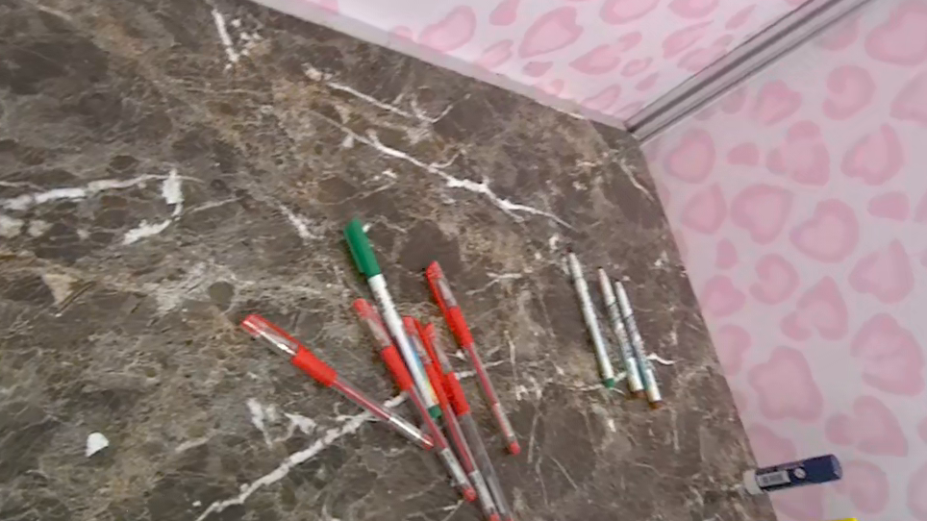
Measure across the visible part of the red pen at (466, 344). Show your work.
Actual size ≈ 14.9 cm
Edge pixels: (429, 264), (518, 453)
Apparent size = √((518 − 429)² + (453 − 264)²) = 209 px
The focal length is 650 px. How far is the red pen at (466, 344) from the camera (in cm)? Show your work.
Distance = focal length × actual size / apparent size = 650 × 14.9 / 209 = 46.3 cm
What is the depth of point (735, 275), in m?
0.86
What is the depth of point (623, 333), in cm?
65.9
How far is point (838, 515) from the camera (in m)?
0.78
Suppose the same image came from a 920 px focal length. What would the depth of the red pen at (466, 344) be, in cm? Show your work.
Distance = focal length × actual size / apparent size = 920 × 14.9 / 209 = 65.6 cm
